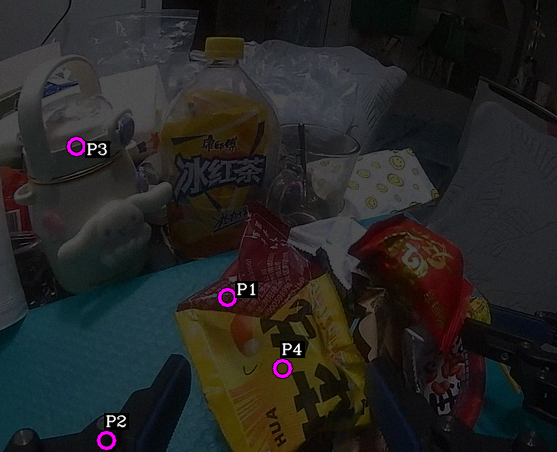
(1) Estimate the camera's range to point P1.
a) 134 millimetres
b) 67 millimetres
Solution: a
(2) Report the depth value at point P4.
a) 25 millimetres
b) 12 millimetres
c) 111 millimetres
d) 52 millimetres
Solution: c
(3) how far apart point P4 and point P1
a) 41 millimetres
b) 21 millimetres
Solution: a
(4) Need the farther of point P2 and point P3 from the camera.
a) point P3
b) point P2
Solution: a
